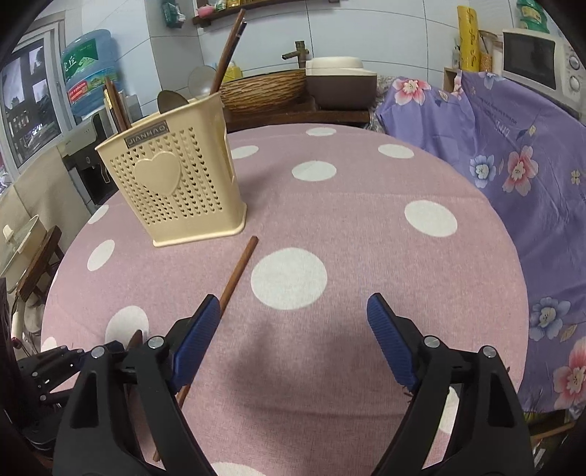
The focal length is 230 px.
proximity winner point 103,181 vs point 250,363 ... point 250,363
point 301,299 depth (from camera) (millimetres) ... 187
point 251,420 depth value (millimetres) ... 116
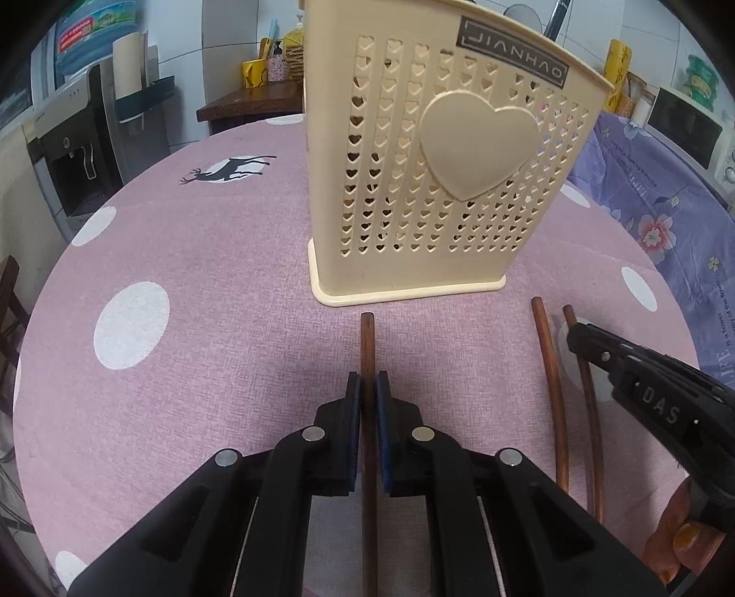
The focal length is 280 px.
point 133,378 depth (from camera) (millimetres) ... 115
point 177,147 depth value (millimetres) ... 624
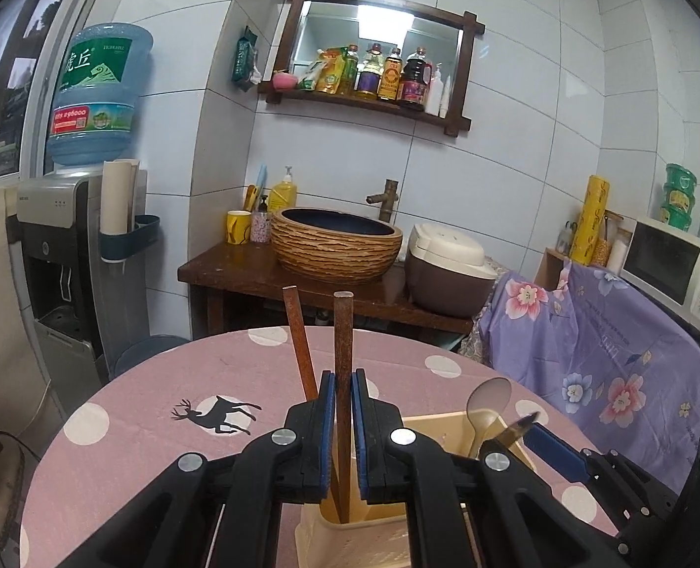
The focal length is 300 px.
point 320,421 depth (from camera) (millimetres) ... 85
point 305,454 depth value (millimetres) ... 71
